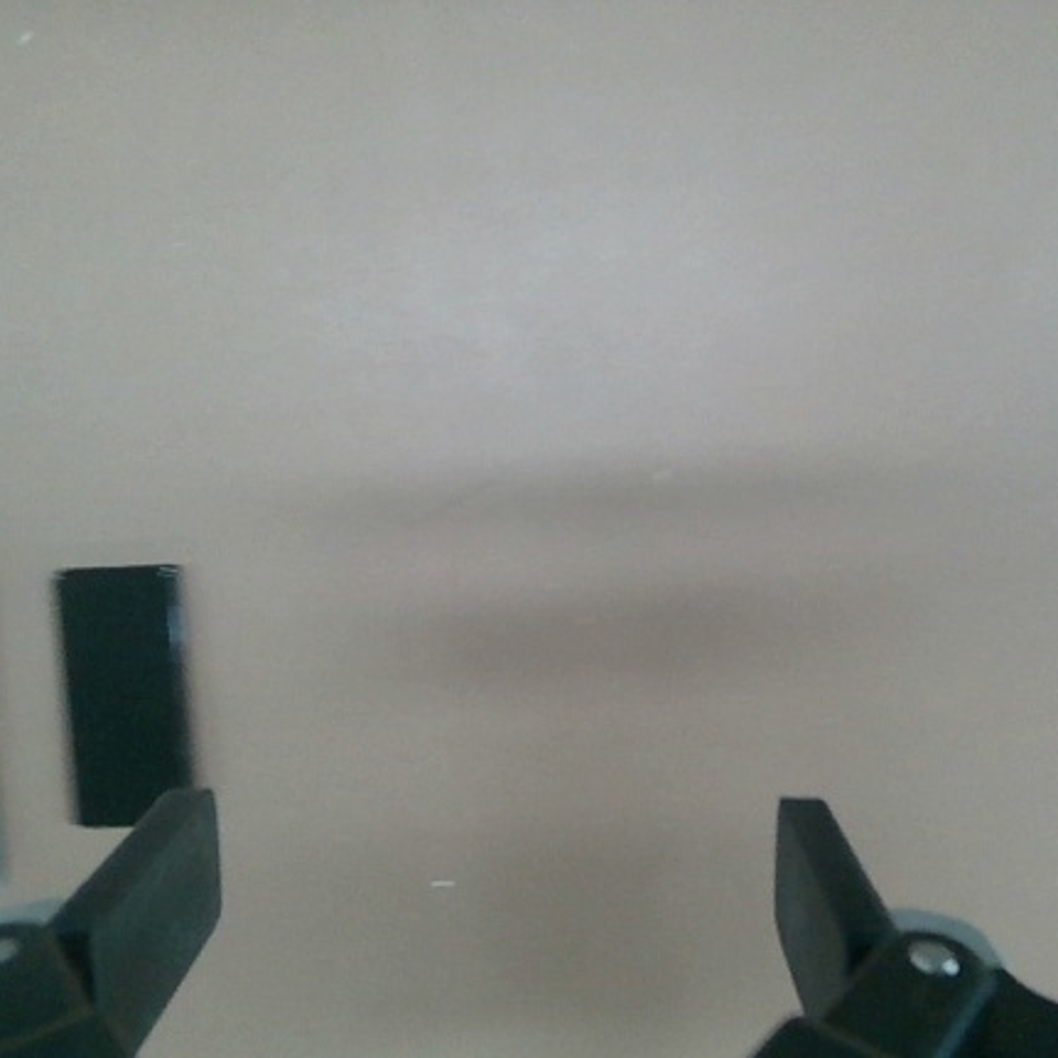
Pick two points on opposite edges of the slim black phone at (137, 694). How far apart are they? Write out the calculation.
Real size ≈ 7.1 cm
Endpoints: (67, 699), (185, 691)
Size in pixels = √((185 − 67)² + (699 − 691)²) = 118 px
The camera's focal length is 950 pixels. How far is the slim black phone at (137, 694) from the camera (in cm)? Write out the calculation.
Depth = focal length × real size / size in pixels = 950 × 7.1 / 118 = 57.2 cm
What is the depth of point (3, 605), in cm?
56.1
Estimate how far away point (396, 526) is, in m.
0.56
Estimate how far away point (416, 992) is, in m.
0.59
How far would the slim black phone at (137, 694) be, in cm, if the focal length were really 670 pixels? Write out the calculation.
Depth = focal length × real size / size in pixels = 670 × 7.1 / 118 = 40.3 cm
